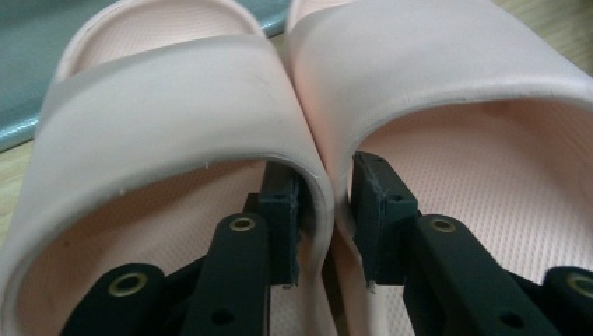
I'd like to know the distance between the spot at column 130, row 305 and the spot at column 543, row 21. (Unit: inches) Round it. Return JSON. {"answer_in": 11}
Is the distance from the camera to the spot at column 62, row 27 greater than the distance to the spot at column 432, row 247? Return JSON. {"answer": true}
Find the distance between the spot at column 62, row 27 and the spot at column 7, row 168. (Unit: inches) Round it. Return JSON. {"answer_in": 4}
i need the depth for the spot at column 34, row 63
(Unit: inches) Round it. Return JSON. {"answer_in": 7}
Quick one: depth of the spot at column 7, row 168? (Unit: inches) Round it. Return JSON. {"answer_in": 6}
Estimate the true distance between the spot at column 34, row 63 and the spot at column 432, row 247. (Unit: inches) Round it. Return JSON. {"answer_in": 9}
